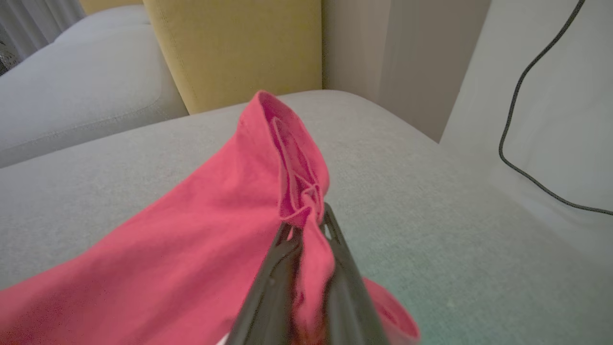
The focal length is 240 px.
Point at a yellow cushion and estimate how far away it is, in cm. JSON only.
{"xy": [241, 44], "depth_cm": 41.9}
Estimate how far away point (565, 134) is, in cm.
39.5
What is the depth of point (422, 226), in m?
0.187
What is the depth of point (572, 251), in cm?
16.8
